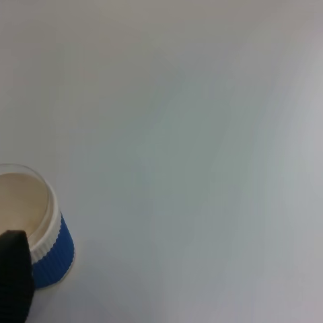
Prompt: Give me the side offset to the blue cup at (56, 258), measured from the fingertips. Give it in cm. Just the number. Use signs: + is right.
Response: -10.3

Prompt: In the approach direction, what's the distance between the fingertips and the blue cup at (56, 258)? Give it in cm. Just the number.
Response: 16.5

